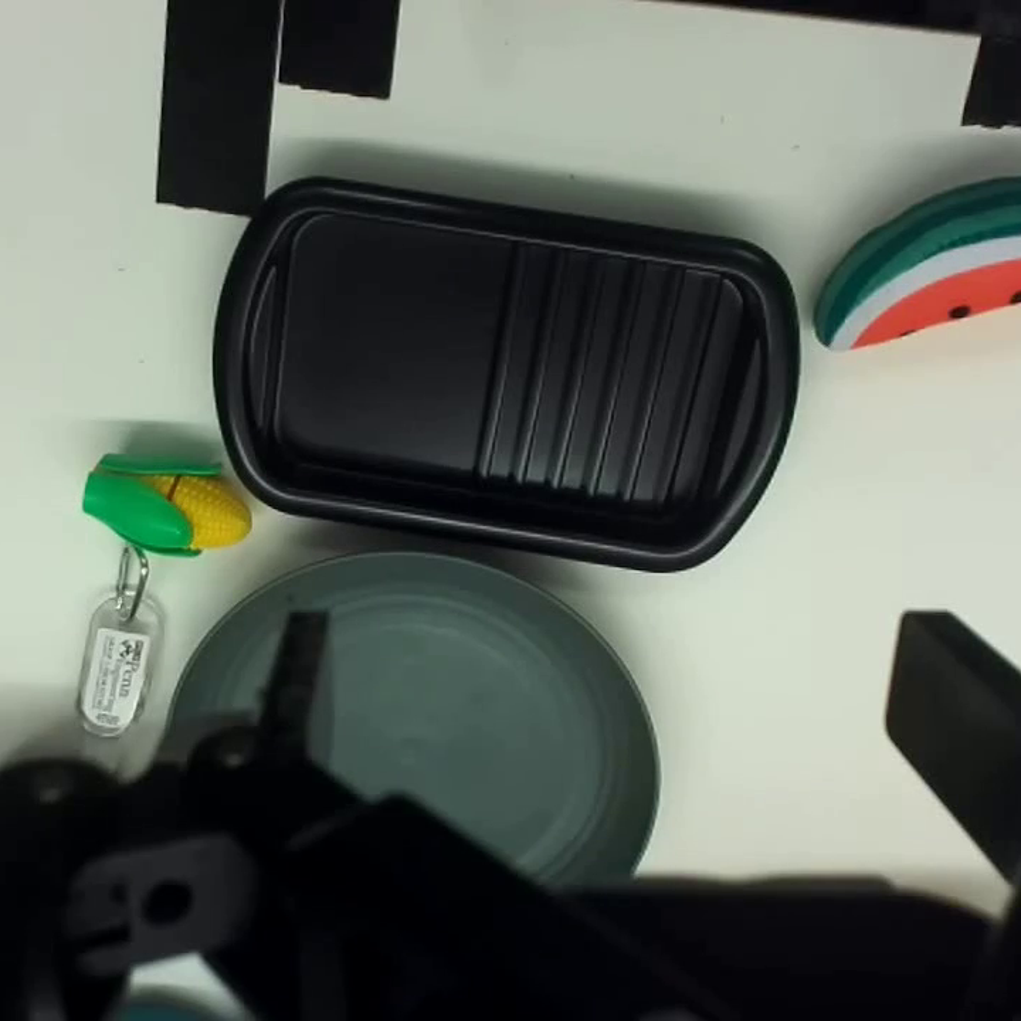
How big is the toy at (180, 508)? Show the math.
Real size ≈ 7.7 cm
Edges: (84, 499), (249, 515)
Apparent size = sqrt((249 - 84)^2 + (515 - 499)^2) = 166 px
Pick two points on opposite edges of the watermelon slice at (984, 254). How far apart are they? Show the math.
Real size ≈ 5.1 cm
Edges: (972, 185), (994, 309)
Apparent size = sqrt((994 - 972)^2 + (309 - 185)^2) = 126 px
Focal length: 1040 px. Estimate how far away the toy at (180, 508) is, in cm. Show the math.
Depth = focal length * real size / apparent size = 1040 * 7.7 / 166 = 48.2 cm
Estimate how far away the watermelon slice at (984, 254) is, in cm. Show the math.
Depth = focal length * real size / apparent size = 1040 * 5.1 / 126 = 42.1 cm
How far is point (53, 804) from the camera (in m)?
0.10
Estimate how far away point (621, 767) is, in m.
0.54
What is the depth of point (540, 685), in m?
0.54
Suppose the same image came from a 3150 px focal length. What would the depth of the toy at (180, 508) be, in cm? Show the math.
Depth = focal length * real size / apparent size = 3150 * 7.7 / 166 = 146.1 cm
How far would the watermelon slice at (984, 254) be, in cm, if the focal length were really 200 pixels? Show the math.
Depth = focal length * real size / apparent size = 200 * 5.1 / 126 = 8.1 cm
